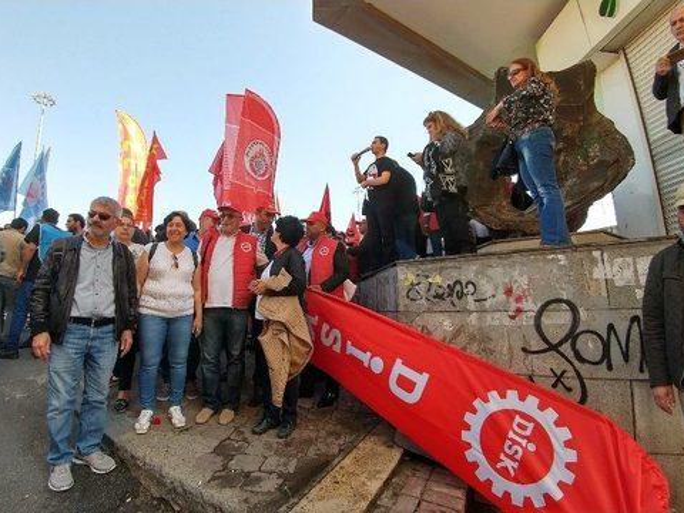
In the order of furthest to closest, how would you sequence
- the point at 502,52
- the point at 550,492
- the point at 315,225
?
the point at 502,52 → the point at 315,225 → the point at 550,492

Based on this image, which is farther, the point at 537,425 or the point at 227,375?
the point at 227,375

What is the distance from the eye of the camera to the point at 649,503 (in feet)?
8.26

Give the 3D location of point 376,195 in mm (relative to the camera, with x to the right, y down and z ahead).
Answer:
(434, -784, 5483)

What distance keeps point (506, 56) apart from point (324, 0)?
4.35 meters

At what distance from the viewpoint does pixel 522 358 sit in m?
3.68

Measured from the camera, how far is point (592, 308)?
3489 millimetres

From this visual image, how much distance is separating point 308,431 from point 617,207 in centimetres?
677

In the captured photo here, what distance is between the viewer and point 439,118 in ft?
18.0

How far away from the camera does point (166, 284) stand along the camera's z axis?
3.88 metres

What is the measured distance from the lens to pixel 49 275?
3.16 meters

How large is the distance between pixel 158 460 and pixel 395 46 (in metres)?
9.80

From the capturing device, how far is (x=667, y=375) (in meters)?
2.82

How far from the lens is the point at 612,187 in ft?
22.2

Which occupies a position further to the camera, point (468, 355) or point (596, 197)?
point (596, 197)

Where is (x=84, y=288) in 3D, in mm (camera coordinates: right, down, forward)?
(-2097, 261, 3251)

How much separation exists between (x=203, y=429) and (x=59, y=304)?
5.57ft

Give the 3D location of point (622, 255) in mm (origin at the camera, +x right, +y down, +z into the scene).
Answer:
(2164, -5, 3453)

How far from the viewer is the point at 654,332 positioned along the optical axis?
9.40 feet

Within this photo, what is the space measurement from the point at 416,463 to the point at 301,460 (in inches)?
39.7

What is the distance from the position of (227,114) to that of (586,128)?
5710mm

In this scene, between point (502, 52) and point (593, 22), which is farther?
point (502, 52)

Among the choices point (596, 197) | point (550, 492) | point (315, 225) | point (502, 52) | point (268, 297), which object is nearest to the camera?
point (550, 492)
